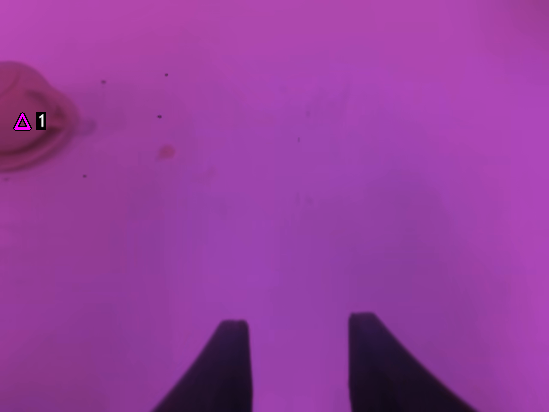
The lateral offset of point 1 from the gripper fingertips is 212 millimeters to the left.
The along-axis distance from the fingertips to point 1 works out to 358 millimeters.
